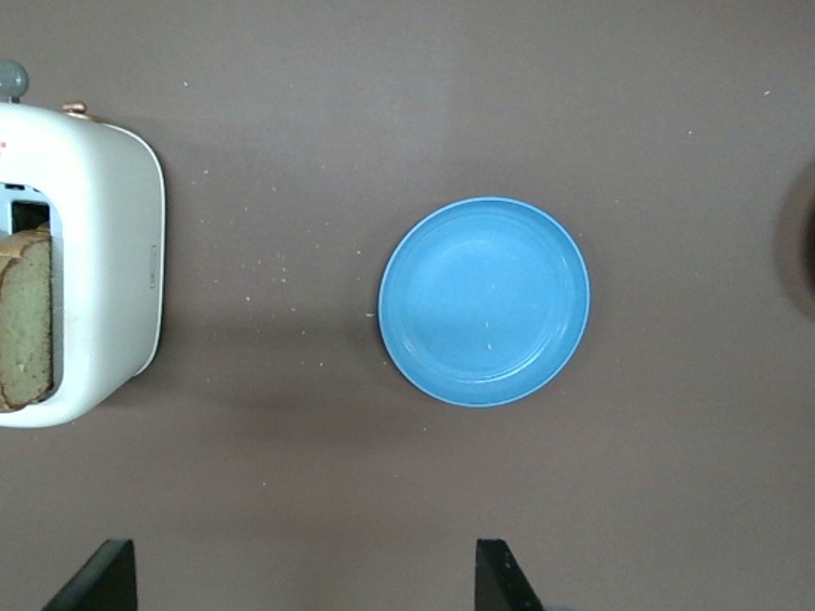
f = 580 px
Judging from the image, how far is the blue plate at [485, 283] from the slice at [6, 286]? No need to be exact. approx. 0.40 m
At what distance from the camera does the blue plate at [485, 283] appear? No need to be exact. approx. 0.55 m
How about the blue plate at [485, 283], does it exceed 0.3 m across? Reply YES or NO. NO
